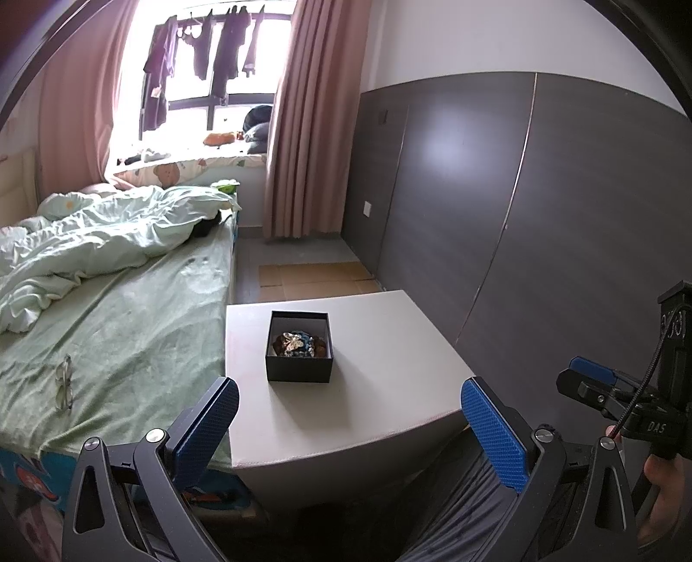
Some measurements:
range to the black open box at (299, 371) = 40.0 cm
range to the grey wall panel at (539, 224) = 59.1 cm
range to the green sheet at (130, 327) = 42.4 cm
